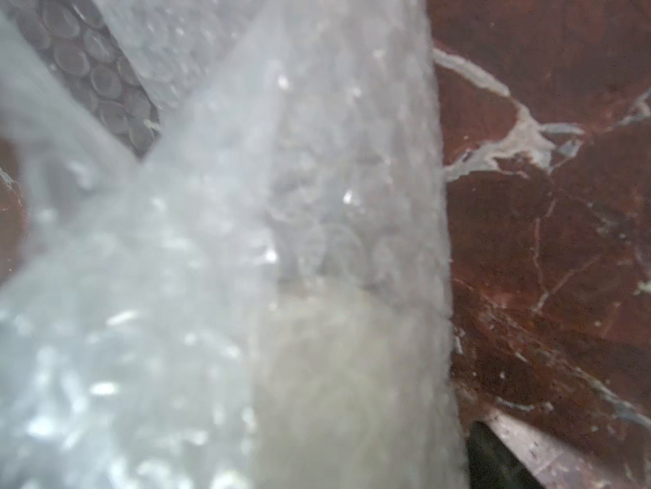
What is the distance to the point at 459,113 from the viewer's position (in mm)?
95

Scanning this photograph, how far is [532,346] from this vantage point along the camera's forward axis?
3.71 inches

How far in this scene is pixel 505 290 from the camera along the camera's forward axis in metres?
0.096

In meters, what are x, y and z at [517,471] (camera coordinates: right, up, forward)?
(0.044, -0.048, 0.070)

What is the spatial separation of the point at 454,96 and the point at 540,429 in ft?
0.325

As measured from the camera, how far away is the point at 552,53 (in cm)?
8.3

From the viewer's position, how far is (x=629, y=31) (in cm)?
7.5

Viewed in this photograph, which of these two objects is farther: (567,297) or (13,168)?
(13,168)

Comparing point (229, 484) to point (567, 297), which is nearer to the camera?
point (229, 484)

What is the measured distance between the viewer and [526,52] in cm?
8.5

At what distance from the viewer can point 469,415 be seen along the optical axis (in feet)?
0.349

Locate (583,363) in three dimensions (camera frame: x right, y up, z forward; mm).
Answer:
(75, -32, 89)

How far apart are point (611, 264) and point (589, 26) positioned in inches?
2.25

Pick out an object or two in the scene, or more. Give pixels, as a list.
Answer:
- pale mug [343,419]

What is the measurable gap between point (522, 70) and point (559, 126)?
0.018 metres

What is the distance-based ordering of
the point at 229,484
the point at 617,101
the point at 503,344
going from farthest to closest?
the point at 503,344 > the point at 617,101 > the point at 229,484

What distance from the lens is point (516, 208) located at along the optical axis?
3.60 inches
